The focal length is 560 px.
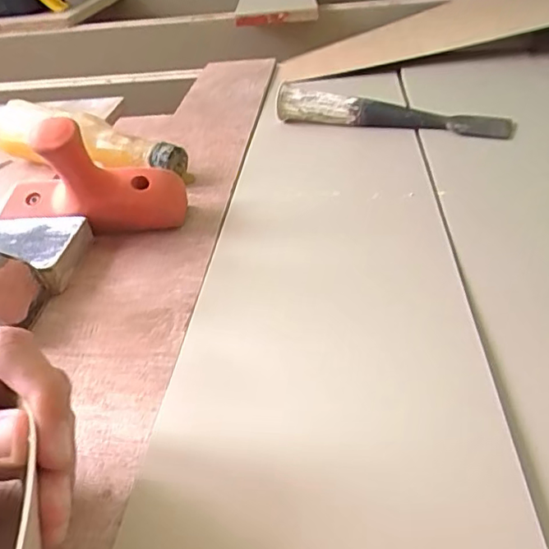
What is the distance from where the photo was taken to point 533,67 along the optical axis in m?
0.613

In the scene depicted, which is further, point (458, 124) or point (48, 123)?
point (458, 124)

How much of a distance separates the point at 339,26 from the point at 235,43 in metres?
0.203

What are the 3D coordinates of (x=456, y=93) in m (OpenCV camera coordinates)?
(0.210, -0.209, 0.648)

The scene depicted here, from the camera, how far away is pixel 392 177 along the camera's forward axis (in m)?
0.421

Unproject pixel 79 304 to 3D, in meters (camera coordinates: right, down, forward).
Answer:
(-0.115, 0.018, 0.332)

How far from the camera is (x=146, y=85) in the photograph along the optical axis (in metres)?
0.802

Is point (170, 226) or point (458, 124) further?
point (458, 124)

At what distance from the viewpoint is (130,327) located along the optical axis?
31.2 centimetres

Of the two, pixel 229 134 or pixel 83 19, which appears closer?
pixel 229 134

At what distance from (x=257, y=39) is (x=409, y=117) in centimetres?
65.2

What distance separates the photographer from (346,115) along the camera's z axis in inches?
20.23

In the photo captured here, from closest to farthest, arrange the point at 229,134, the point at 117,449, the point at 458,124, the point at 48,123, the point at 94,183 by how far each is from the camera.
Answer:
the point at 117,449
the point at 48,123
the point at 94,183
the point at 458,124
the point at 229,134

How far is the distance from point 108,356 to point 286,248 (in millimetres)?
133

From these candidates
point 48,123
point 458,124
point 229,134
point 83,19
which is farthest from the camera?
point 83,19

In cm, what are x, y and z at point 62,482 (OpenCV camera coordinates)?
(-6.6, 6.4, 17.4)

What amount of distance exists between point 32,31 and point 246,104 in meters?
0.785

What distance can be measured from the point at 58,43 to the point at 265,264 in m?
1.013

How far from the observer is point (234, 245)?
0.365 meters

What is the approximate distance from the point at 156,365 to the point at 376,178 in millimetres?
229

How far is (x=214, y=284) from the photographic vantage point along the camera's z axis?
335mm

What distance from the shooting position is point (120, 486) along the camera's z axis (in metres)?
0.227

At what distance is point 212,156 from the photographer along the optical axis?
0.491m
